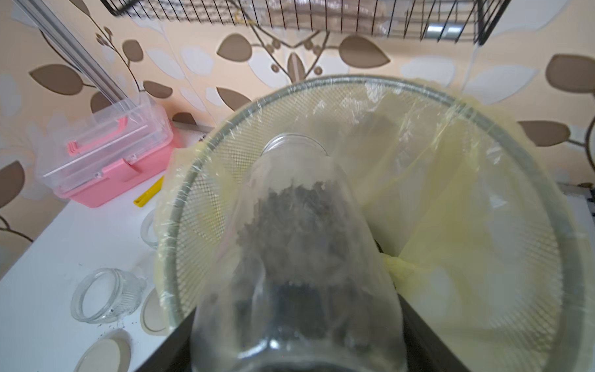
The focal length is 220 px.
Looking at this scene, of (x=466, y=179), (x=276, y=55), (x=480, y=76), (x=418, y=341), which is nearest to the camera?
(x=418, y=341)

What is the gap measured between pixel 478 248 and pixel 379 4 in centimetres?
19.1

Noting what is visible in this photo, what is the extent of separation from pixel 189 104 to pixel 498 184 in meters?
0.680

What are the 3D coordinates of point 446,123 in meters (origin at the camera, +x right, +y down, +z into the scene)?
(0.131, -0.051, 0.192)

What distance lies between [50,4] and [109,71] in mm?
151

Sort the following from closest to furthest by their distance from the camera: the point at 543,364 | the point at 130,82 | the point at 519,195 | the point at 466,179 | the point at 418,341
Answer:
the point at 418,341, the point at 543,364, the point at 519,195, the point at 466,179, the point at 130,82

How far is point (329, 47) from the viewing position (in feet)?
1.224

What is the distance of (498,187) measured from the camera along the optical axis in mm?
158

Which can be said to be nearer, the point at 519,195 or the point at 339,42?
the point at 519,195

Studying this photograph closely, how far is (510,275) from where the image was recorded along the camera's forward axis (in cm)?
13.7

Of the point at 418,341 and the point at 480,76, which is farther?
the point at 480,76

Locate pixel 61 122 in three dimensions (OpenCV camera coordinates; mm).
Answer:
(-655, -164, 614)

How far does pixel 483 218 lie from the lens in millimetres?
161

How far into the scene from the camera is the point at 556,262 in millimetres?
122

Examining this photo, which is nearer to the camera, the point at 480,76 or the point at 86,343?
the point at 480,76

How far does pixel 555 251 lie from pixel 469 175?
0.068 metres

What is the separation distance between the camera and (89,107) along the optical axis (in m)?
0.667

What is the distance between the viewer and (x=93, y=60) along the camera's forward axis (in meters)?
0.613

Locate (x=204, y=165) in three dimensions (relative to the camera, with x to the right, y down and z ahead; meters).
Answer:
(-0.083, -0.017, 0.197)

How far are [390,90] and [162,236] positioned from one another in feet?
0.761

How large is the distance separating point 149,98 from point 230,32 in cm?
30.3

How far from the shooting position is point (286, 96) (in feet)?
0.796

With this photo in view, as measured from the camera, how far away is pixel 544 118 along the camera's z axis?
347 mm
